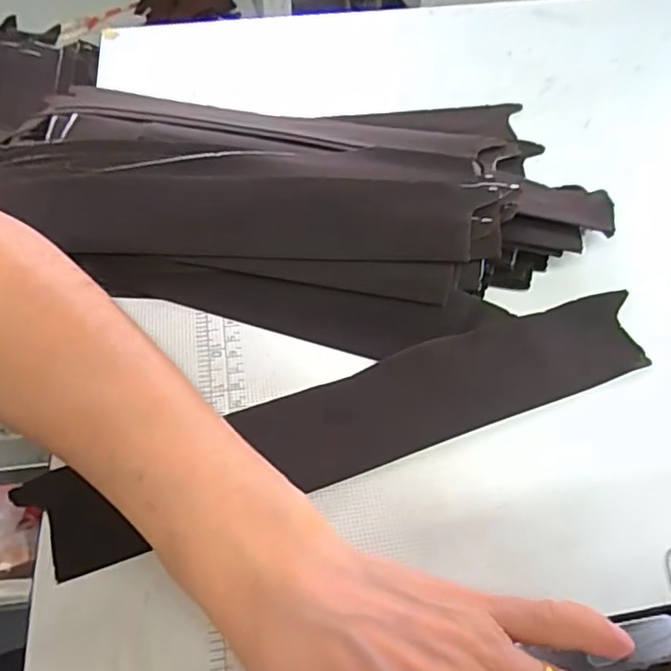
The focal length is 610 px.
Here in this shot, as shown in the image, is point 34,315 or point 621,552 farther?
point 621,552

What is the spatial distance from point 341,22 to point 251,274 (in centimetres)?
32.4

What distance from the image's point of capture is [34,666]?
0.732ft

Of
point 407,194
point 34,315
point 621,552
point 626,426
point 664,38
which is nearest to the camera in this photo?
point 34,315

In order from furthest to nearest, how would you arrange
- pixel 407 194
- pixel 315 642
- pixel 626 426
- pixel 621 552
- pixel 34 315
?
pixel 407 194
pixel 626 426
pixel 621 552
pixel 34 315
pixel 315 642

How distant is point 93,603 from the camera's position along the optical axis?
0.778 feet

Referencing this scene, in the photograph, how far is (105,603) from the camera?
0.779 feet

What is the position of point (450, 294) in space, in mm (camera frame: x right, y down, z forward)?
(60, -21, 320)

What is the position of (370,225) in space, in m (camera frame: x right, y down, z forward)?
(0.019, -0.059, 0.326)

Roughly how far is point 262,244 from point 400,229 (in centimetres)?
7.4

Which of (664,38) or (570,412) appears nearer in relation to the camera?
(570,412)

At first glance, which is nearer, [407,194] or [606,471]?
[606,471]

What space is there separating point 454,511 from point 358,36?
452 millimetres

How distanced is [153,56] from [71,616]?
1.573ft

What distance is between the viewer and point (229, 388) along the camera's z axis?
11.72 inches

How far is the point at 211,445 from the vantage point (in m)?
0.219

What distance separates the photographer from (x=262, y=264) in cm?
32.8

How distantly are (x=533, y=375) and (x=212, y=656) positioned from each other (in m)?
0.189

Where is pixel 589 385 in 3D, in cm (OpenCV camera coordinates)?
(12.4, 2.5, 30.0)

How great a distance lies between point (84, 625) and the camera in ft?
0.763

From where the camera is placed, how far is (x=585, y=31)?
50.9 cm

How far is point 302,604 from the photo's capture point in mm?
189

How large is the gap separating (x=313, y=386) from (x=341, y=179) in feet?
0.396
